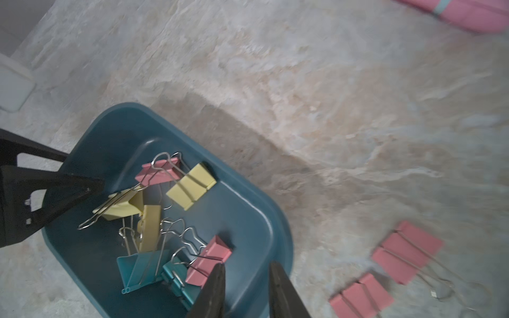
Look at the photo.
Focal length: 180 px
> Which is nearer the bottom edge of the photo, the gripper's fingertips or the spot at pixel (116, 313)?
The spot at pixel (116, 313)
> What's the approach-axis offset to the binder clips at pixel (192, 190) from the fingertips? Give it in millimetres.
117 millimetres
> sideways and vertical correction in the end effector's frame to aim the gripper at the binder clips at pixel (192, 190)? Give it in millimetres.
67 millimetres to the left, 29 millimetres down
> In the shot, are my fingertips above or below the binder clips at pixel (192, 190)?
Below
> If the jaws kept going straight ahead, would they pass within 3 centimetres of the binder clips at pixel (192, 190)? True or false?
False
